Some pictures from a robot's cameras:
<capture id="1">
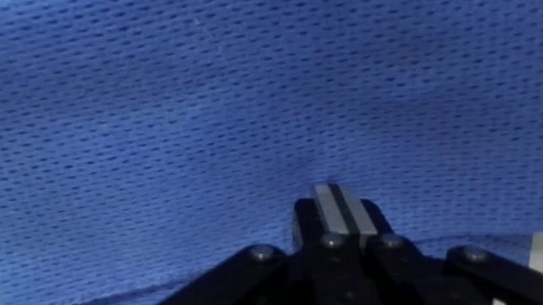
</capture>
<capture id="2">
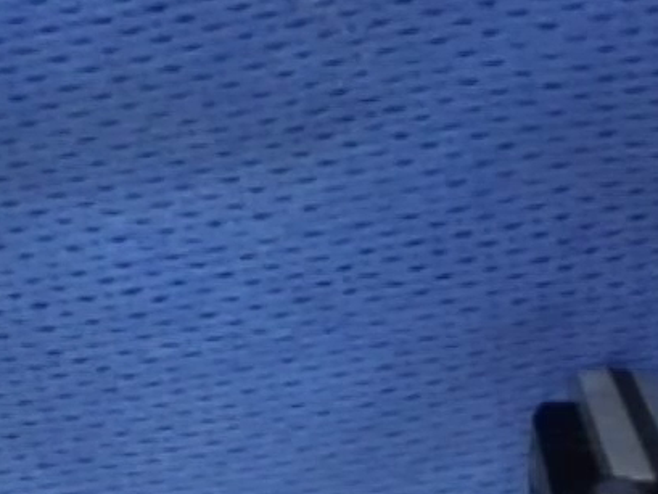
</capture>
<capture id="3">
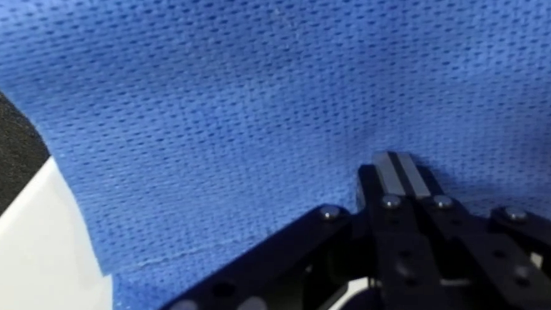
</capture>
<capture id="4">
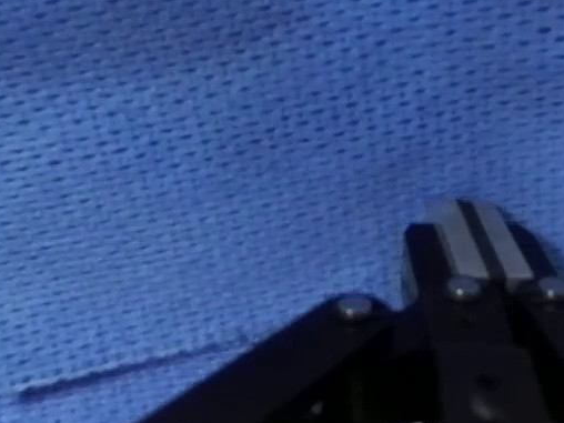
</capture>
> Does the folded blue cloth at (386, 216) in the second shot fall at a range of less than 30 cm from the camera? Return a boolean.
True
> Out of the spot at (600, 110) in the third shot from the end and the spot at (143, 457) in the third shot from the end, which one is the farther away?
spot at (143, 457) in the third shot from the end
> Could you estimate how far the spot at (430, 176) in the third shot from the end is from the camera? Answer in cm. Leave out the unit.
15.5
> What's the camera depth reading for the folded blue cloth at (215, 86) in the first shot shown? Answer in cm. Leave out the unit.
15.3
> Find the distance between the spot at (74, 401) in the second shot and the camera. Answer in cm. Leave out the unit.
17.1
